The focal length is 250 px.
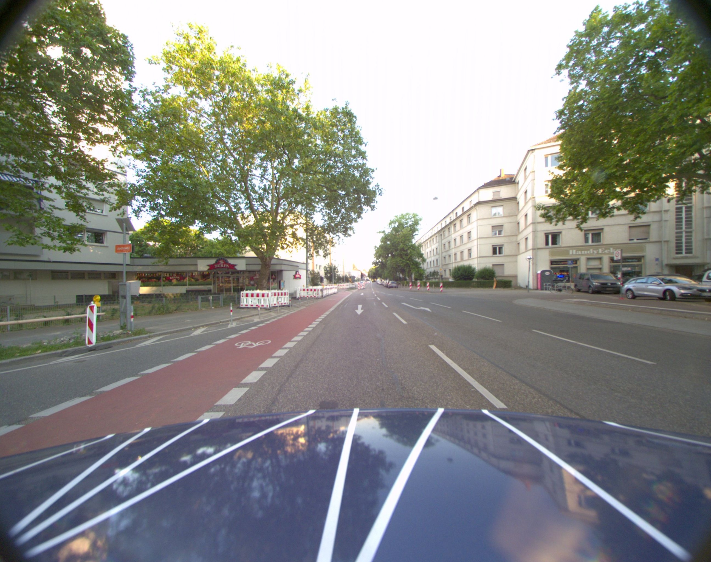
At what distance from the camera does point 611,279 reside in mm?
21933

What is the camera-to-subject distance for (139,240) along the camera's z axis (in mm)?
51091

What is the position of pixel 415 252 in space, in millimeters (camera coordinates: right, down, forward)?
(12778, -6864, 53970)

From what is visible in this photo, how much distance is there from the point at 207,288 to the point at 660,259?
45092 mm

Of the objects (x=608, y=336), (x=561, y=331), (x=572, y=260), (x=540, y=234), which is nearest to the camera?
(x=608, y=336)

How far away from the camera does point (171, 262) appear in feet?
81.0

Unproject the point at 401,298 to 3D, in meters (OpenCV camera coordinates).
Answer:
(3.86, 1.29, 21.36)

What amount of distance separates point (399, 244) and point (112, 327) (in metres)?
49.0

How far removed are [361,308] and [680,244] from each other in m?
33.4

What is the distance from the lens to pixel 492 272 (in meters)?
33.8

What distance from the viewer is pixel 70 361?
596cm

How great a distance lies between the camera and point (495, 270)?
38.9 m

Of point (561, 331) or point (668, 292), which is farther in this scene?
point (668, 292)

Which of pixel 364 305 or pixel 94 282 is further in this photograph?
pixel 94 282

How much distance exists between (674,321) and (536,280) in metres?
21.7

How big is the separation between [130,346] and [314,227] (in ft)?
64.6

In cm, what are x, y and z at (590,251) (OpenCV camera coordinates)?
(2544, -354, 2712)

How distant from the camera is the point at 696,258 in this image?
24.1m

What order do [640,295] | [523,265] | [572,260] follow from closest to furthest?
[640,295], [572,260], [523,265]

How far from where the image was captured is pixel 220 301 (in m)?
16.8

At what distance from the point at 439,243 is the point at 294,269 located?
150 feet

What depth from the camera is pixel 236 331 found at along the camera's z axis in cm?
919

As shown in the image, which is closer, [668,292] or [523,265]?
[668,292]
